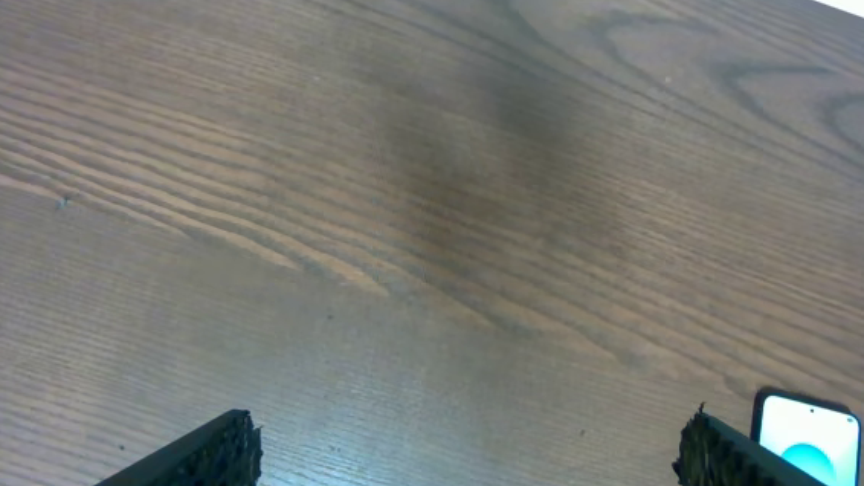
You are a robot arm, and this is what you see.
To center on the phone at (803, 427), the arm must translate right.
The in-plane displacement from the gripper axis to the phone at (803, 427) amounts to 9.0 inches to the right and 7.0 inches down.
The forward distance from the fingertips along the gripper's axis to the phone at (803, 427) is 7.3 inches.
